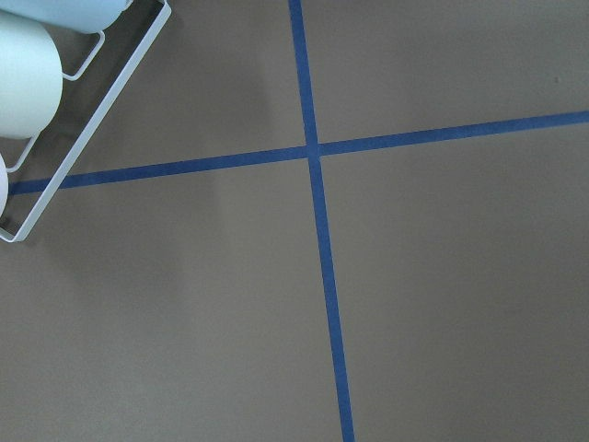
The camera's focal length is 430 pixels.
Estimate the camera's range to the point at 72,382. Estimated at 35 cm.
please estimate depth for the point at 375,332 I'd say 36 cm.
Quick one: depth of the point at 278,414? About 36 cm from the camera.
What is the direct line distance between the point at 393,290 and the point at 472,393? About 11 cm apart.
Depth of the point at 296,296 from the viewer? Roughly 35 cm.
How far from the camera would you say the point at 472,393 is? That's 36 cm.
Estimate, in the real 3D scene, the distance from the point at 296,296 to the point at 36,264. The distance is about 22 cm.
